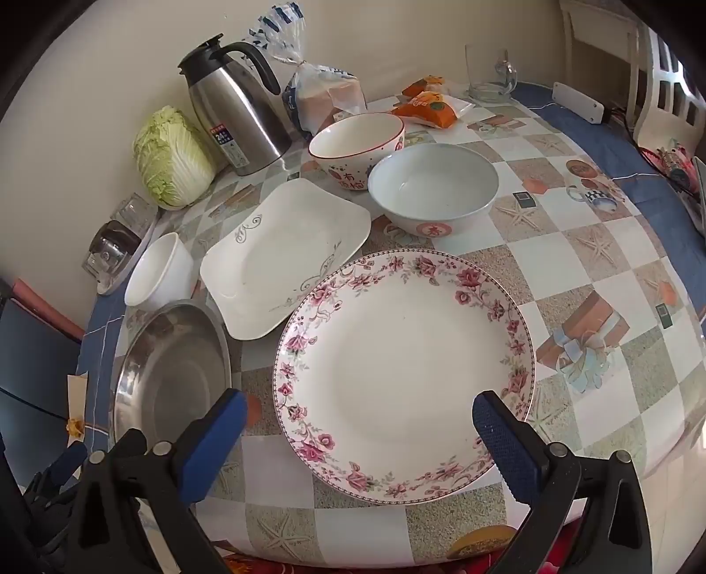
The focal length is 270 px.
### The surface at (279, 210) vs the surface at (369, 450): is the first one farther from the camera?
yes

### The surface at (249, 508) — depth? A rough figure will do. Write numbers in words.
seventeen centimetres

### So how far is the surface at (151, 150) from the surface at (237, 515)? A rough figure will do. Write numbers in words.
fifty-four centimetres

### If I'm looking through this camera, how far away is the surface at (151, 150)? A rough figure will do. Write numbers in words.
thirty centimetres

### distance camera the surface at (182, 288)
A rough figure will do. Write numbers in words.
twenty-nine centimetres

